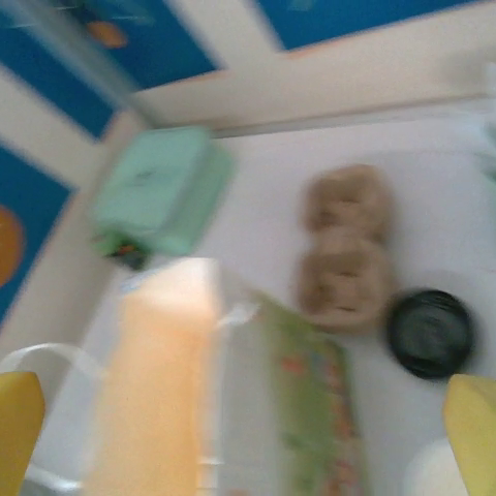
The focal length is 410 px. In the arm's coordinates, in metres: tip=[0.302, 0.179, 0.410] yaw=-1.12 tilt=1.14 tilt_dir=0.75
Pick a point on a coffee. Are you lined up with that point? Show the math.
Coffee: at (431, 331)
Where the gripper would land if lowered vertically: (448, 474)
Offset right in the picture ≈ 0.004 m
Offset up in the picture ≈ 0.138 m
Picture right, in the arm's axes = (cos(yaw), sin(yaw)) = (cos(-1.12), sin(-1.12)) = (0.436, -0.900)
Picture up, in the arm's axes = (-sin(yaw), cos(yaw)) = (0.900, 0.436)
Move = offset right * picture right + offset up * picture up = 0.004 * (0.436, -0.900) + 0.138 * (0.900, 0.436) = (0.126, 0.057) m
New position = tip + move = (0.302, 0.179) + (0.126, 0.057) = (0.428, 0.236) m
Distance to move = sqrt(0.126^2 + 0.057^2) = 0.138 m
Lined up (within 0.02 m)? 0.138 >= 0.02, so no
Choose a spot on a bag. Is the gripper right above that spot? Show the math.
Bag: at (219, 403)
Where the gripper would land if lowered vertically: (448, 474)
Offset right in the picture ≈ -0.103 m
Offset up in the picture ≈ 0.034 m
Picture right, in the arm's axes = (cos(yaw), sin(yaw)) = (cos(-1.12), sin(-1.12)) = (0.436, -0.900)
Picture up, in the arm's axes = (-sin(yaw), cos(yaw)) = (0.900, 0.436)
Move = offset right * picture right + offset up * picture up = -0.103 * (0.436, -0.900) + 0.034 * (0.900, 0.436) = (-0.014, 0.108) m
New position = tip + move = (0.302, 0.179) + (-0.014, 0.108) = (0.288, 0.287) m
Distance to move = sqrt((-0.014)^2 + 0.108^2) = 0.109 m
Lined up (within 0.02 m)? 0.109 >= 0.02, so no
